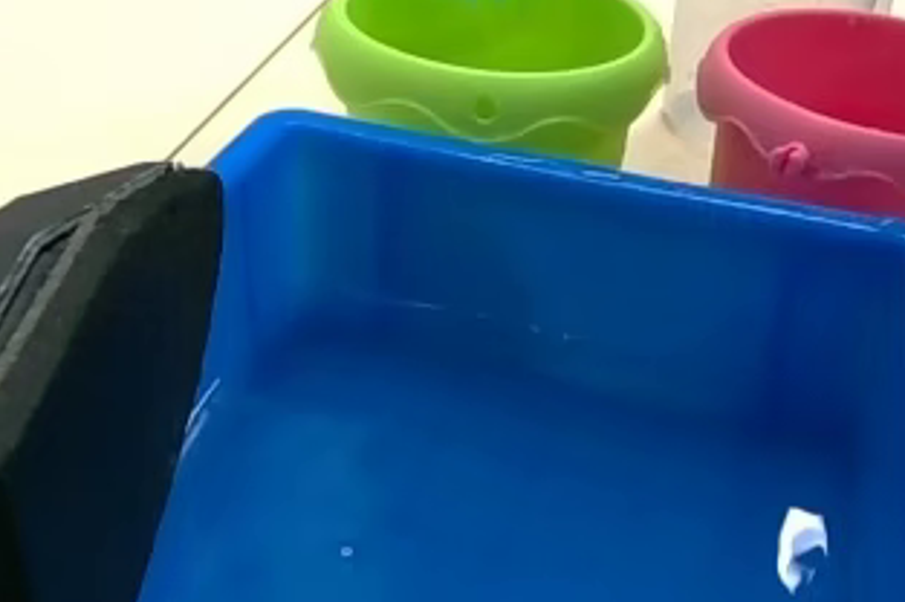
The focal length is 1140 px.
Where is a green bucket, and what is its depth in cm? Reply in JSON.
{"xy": [400, 21], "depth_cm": 41.3}
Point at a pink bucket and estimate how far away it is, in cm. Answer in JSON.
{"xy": [900, 94], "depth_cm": 42.0}
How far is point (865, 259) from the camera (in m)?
0.309
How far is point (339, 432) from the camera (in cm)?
31.3
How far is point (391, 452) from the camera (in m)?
0.309
